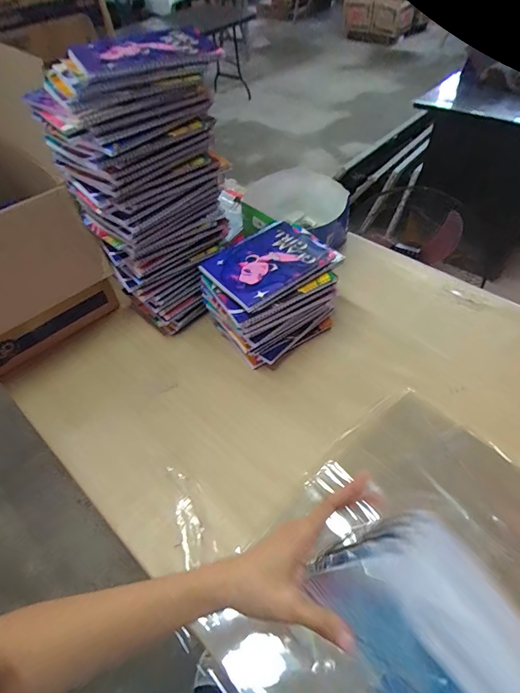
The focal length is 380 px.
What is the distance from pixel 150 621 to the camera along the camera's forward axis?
1.045ft

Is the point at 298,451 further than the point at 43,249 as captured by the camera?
No

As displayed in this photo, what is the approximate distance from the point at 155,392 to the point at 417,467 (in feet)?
1.640

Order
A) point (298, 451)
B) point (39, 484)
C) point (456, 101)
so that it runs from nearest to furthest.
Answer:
point (298, 451)
point (39, 484)
point (456, 101)

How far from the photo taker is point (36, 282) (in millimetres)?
922

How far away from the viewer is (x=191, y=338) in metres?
0.841

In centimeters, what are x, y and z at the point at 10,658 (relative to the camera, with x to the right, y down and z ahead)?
(-19.3, 24.1, 29.4)

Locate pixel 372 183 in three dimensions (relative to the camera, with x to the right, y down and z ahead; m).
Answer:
(0.721, -1.051, 2.458)

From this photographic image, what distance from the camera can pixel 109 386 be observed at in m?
0.825

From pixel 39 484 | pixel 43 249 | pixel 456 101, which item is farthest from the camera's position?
pixel 456 101

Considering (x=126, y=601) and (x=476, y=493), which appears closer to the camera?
(x=126, y=601)

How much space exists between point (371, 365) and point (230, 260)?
0.345 metres

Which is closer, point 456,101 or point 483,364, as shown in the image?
point 483,364

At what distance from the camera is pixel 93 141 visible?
20.22 inches

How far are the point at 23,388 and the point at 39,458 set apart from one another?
1.251 m

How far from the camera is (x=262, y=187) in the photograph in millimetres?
1057

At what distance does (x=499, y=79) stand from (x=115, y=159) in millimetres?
2360

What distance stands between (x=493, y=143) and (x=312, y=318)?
202.7cm

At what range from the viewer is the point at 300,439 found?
70.8cm

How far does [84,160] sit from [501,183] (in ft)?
7.481

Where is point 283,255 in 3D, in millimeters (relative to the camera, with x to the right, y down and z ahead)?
(44, -168, 704)

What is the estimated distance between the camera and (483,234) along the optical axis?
222.9cm

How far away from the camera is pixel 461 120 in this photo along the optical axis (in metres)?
2.125
